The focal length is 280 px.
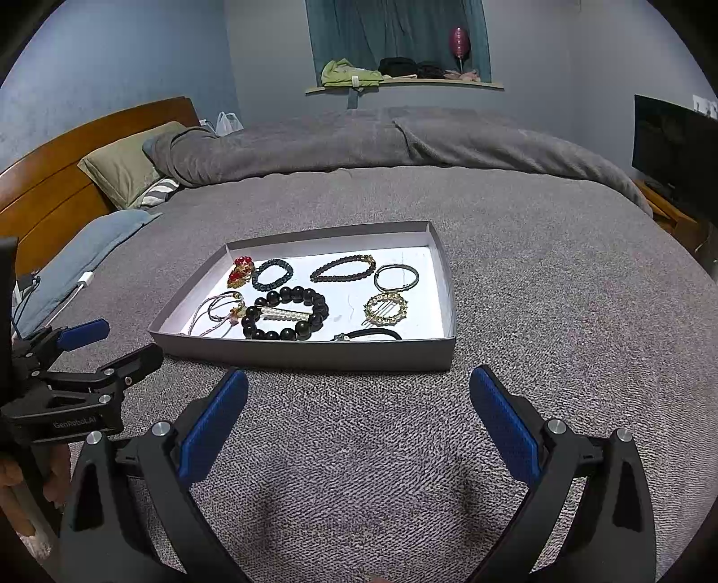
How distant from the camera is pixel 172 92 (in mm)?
1165

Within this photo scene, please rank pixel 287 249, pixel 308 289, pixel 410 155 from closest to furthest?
pixel 308 289 → pixel 287 249 → pixel 410 155

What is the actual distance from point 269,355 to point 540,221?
0.43m

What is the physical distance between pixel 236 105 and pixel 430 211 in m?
2.39

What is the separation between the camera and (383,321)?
0.24 metres

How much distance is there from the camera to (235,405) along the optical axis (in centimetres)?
9.6

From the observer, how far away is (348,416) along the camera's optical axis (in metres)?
0.17

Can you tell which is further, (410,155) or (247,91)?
(247,91)

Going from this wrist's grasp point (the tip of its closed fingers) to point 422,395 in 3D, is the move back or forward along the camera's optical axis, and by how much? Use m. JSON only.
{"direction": "forward", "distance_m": 0.049}

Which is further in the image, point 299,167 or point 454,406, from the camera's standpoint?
point 299,167

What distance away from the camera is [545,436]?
0.194ft

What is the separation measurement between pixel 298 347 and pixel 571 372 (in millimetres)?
214

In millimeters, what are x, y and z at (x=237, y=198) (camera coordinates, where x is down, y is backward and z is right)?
(-258, -669, -318)

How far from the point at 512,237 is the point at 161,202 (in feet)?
3.82

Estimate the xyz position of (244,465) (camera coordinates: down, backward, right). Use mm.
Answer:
(113, -147, -73)

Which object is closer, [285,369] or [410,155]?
[285,369]

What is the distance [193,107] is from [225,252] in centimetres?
179.2

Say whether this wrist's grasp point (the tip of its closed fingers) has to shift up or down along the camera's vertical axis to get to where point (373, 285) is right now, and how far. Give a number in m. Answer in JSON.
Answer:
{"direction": "up", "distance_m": 0.046}

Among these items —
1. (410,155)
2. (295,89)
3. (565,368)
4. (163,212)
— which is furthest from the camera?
(295,89)

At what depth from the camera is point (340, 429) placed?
167mm

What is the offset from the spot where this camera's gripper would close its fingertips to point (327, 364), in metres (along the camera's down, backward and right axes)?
(0.016, -0.074, -0.022)

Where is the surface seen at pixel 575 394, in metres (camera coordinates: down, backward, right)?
(0.074, -0.145, 0.162)

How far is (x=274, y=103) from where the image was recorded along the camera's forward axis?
190.5 centimetres

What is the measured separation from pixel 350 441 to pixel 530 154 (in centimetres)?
79.1

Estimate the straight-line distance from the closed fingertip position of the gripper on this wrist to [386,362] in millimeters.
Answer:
68

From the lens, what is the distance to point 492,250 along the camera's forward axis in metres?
0.31

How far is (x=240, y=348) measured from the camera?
0.679ft
